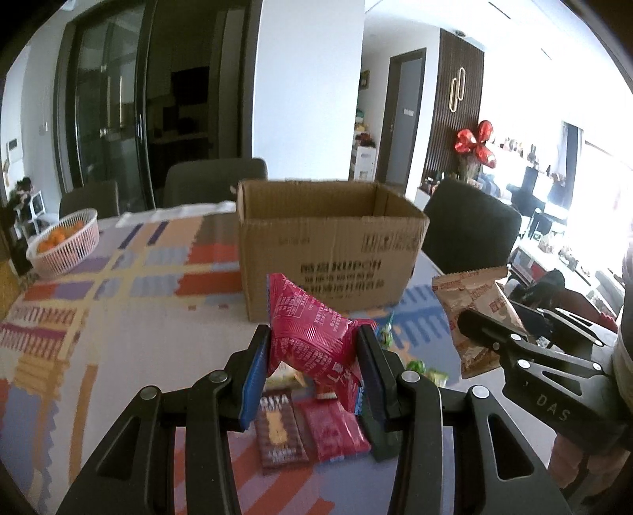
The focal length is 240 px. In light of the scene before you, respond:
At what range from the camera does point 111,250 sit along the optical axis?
43.2 cm

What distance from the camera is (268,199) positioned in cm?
35.8

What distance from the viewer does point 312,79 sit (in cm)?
105.6

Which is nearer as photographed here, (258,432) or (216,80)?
(258,432)

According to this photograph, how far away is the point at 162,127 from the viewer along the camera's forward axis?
8.227ft

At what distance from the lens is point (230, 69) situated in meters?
1.040

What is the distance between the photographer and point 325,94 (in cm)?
112.3

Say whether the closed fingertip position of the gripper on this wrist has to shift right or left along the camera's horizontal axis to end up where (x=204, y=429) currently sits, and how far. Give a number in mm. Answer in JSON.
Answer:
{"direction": "left", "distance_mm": 28}

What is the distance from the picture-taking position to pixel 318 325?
0.366 feet

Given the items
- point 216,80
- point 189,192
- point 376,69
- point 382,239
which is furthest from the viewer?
point 376,69

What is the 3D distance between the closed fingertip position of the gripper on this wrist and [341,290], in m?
0.184

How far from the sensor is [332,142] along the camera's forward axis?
130.8 centimetres

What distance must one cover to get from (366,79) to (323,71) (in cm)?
304.1

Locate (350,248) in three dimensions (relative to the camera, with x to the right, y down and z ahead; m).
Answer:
(0.042, -0.024, 0.272)

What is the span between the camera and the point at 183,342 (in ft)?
0.904

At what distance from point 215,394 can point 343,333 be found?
0.066 metres

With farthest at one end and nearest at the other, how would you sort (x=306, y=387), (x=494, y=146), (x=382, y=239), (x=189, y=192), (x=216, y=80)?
1. (x=494, y=146)
2. (x=216, y=80)
3. (x=189, y=192)
4. (x=382, y=239)
5. (x=306, y=387)

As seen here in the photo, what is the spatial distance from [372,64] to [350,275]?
4211mm

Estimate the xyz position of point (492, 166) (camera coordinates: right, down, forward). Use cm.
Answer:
(190.2, -109.1, 190.4)

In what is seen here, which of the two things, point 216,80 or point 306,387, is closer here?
point 306,387

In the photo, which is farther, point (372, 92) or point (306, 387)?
point (372, 92)

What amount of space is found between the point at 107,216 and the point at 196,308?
0.655m

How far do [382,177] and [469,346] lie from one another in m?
3.736

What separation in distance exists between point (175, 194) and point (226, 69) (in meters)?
1.037

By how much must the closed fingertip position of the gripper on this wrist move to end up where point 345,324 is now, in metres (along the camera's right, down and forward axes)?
(0.016, -0.008, -0.014)

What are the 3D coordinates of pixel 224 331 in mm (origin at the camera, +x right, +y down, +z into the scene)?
(-118, 82, 300)

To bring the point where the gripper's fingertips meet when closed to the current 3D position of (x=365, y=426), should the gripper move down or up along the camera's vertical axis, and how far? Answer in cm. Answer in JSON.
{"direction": "down", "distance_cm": 12.1}
